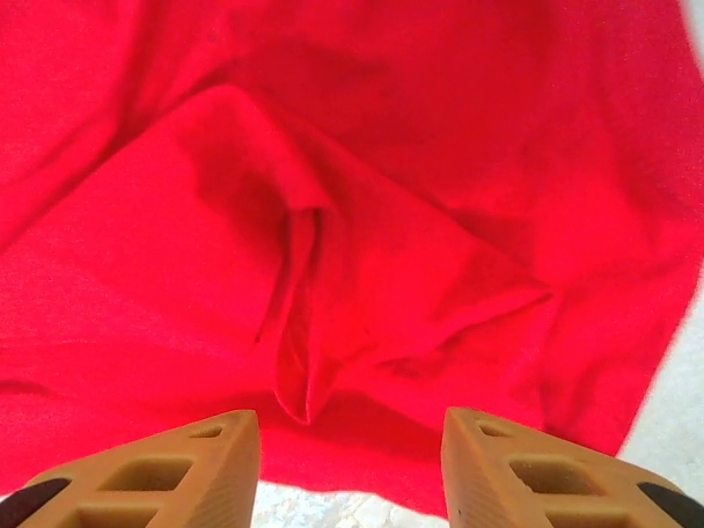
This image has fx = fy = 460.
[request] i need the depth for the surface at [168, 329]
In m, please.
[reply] 0.141 m
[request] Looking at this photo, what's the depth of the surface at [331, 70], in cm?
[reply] 12.0 cm
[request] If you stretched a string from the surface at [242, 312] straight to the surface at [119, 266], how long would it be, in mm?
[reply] 39 mm
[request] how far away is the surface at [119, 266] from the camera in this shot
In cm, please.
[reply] 13.6 cm
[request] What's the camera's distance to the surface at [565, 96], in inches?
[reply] 4.9 in
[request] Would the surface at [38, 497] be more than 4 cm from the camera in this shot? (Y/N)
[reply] Y
